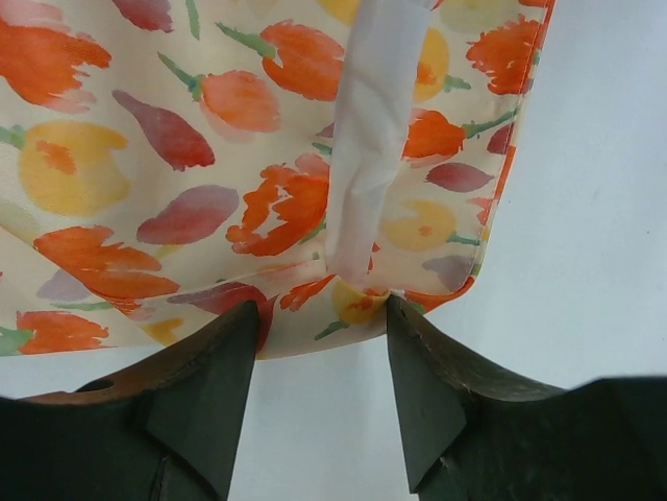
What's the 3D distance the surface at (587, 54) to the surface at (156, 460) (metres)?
0.208 m

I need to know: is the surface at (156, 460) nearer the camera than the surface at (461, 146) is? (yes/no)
yes

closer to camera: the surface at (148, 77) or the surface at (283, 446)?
the surface at (148, 77)

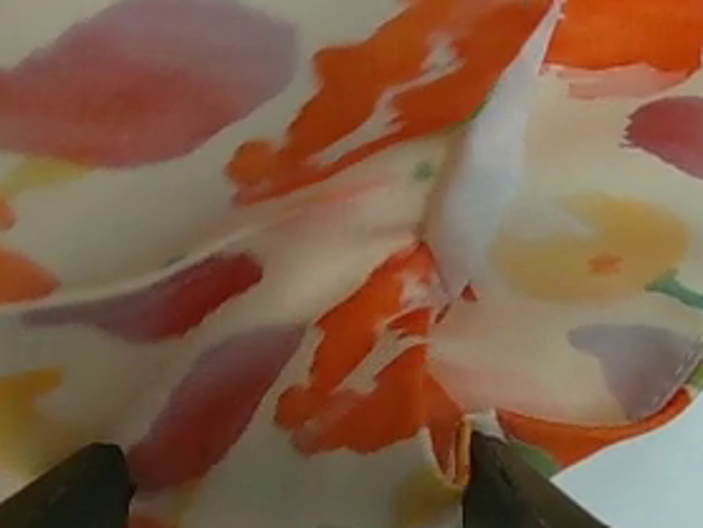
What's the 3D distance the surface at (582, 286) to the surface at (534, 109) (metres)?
0.030 m

